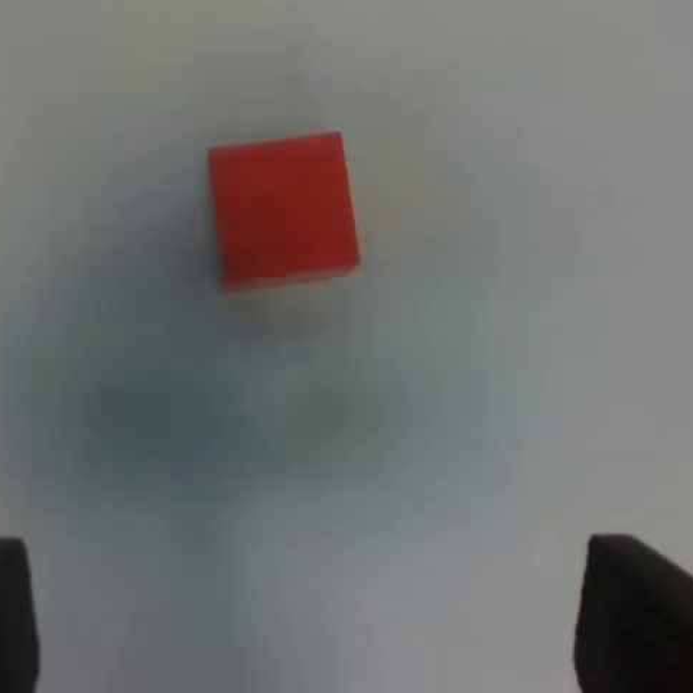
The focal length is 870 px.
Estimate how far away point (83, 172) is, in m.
0.297
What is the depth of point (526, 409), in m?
0.301
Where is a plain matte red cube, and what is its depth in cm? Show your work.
Pixel: (282, 207)
Opposite edges: (274, 140), (292, 282)
Size in the image = √((292 - 274)² + (282 - 140)²) = 143 px
Real size ≈ 4.3 cm
Distance from the camera = focal length · real size / size in the image = 870 · 4.3 / 143 = 26.2 cm
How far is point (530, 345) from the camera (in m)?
0.302
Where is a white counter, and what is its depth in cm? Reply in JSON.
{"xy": [546, 363], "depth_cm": 30.2}
